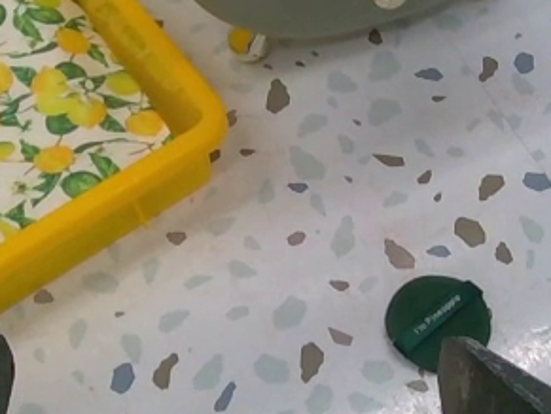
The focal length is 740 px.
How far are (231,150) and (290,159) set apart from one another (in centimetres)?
3.5

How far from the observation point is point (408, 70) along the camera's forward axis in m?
0.449

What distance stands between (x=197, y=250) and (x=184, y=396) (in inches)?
3.15

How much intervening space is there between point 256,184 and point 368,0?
0.120m

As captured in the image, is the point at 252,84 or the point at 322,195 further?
the point at 252,84

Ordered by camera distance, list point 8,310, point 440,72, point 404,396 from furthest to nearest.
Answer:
point 440,72 > point 8,310 > point 404,396

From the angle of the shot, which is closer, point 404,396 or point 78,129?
point 404,396

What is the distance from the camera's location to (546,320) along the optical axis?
14.63 inches

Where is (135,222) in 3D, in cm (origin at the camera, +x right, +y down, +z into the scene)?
(-7.7, 0.8, 40.2)

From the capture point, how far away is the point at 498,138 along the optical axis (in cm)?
42.3

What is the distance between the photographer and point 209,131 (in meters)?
0.364

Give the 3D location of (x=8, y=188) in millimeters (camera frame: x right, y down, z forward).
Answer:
(-141, -10, 388)

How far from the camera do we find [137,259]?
403mm

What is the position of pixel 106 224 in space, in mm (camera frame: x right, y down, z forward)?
(-88, 9, 384)

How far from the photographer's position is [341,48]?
46.1 centimetres

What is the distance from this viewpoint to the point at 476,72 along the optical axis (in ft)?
1.462

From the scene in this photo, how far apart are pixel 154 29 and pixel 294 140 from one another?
0.101 meters

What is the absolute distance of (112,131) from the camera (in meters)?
0.412

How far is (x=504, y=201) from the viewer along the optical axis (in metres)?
0.405

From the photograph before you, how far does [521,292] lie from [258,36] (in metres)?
0.208

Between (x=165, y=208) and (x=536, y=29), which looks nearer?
(x=165, y=208)

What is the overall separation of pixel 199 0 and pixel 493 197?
0.189m

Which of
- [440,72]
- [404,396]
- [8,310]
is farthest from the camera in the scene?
[440,72]
